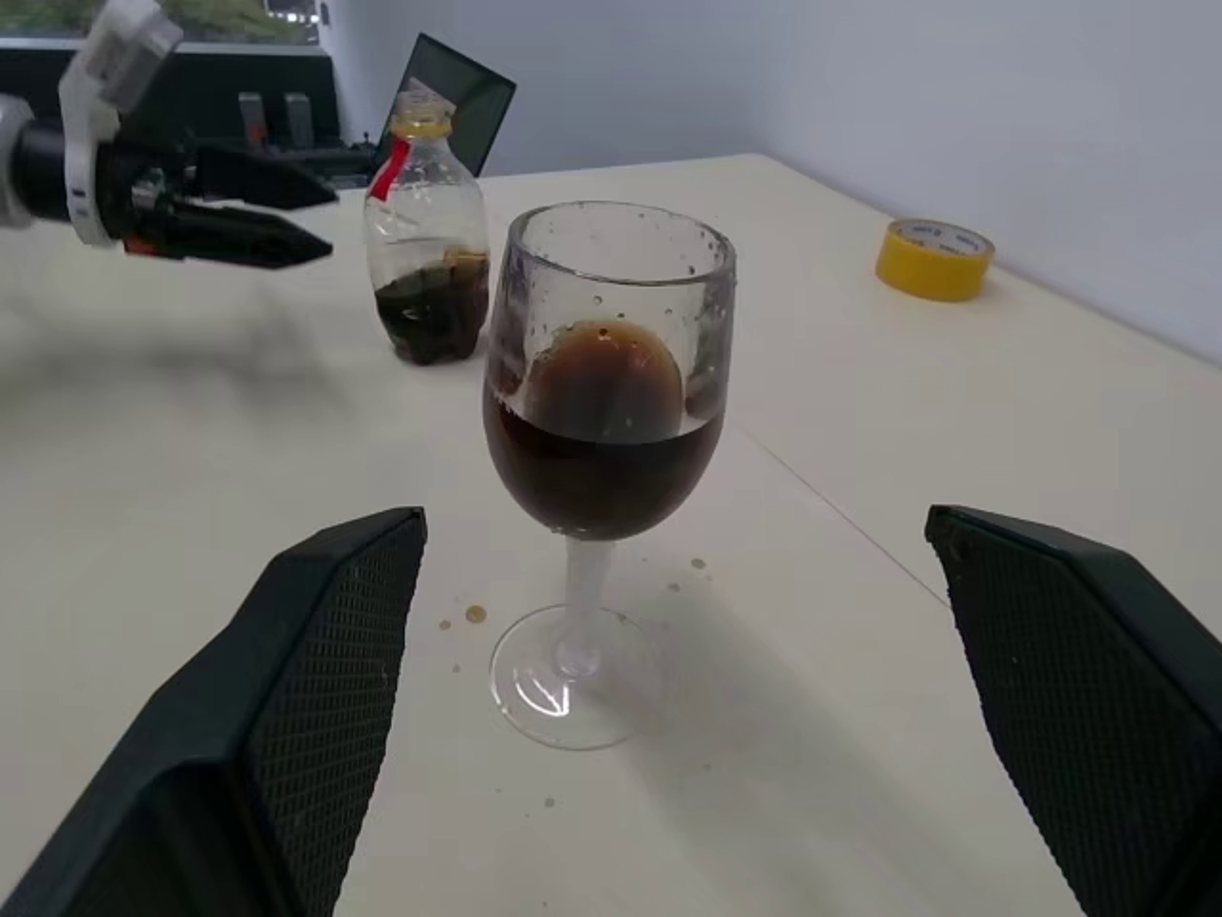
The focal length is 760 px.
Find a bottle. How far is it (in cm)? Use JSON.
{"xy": [426, 228], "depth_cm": 40.4}
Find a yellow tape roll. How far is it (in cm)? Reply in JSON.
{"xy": [930, 258], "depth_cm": 60.0}
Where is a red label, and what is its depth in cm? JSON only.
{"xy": [401, 148], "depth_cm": 39.9}
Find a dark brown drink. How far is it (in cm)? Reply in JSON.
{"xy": [596, 459], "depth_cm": 20.4}
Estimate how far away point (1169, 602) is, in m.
0.070
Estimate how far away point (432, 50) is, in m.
1.017
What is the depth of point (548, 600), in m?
0.320
